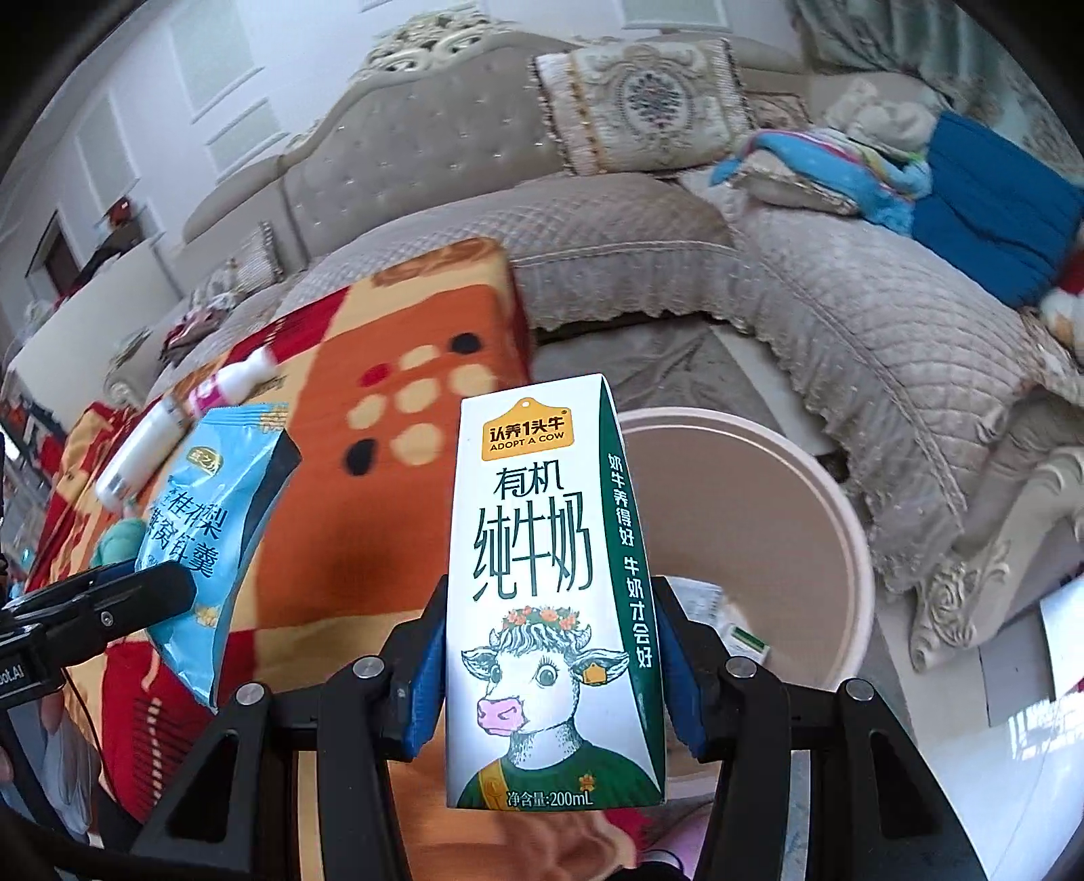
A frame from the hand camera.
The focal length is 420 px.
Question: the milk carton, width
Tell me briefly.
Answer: About 4.7 cm across.

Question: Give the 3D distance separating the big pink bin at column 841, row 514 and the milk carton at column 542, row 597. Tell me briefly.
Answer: About 22.5 cm apart.

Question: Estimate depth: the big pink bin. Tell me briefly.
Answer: Maybe 21.5 cm.

